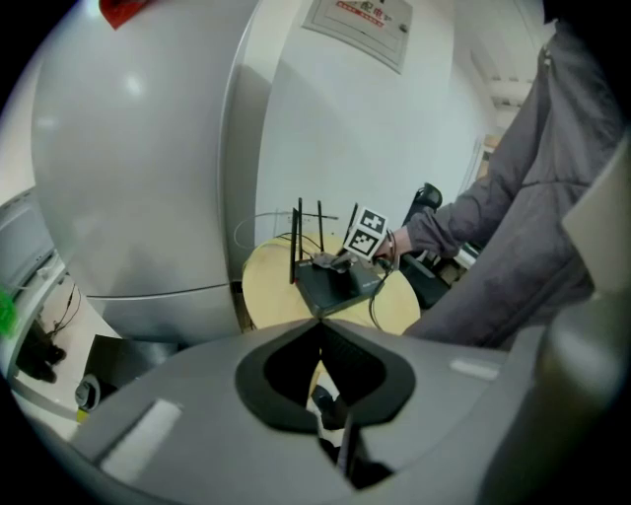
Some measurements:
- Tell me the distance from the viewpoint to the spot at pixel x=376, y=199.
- 72.5 centimetres.
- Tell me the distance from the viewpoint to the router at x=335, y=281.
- 39.0 centimetres.
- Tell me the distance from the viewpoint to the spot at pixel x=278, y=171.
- 52.8 centimetres.
